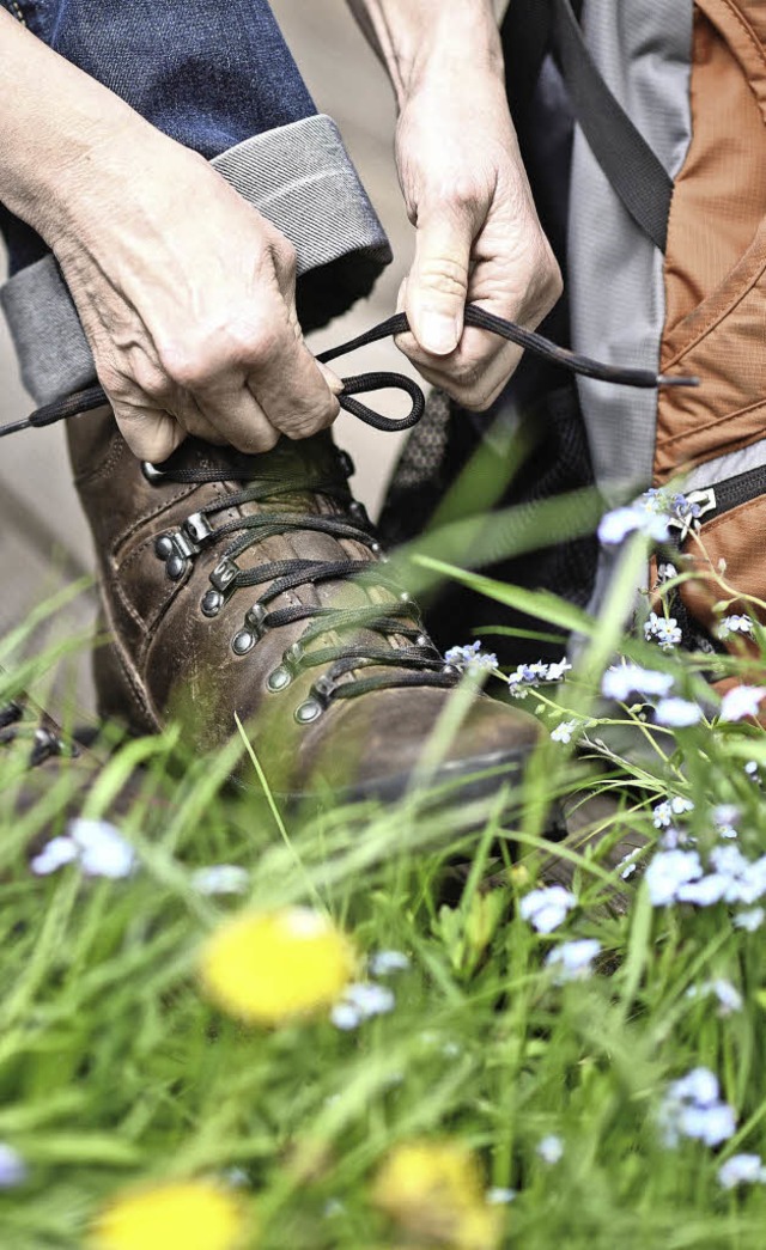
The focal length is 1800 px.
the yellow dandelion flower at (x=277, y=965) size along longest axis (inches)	1.8
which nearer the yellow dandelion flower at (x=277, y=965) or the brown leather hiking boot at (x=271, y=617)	yellow dandelion flower
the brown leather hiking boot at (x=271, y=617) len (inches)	9.5
